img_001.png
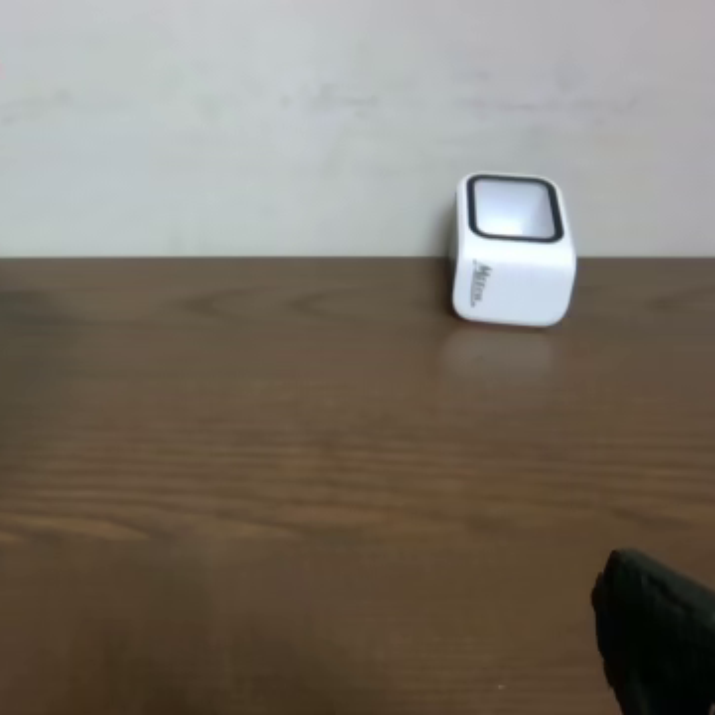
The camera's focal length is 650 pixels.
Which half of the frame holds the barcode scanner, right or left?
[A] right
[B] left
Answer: [A]
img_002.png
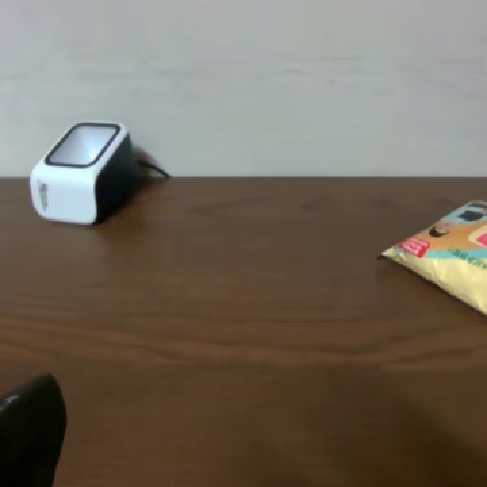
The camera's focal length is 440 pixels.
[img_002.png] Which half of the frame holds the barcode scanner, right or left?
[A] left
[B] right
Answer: [A]
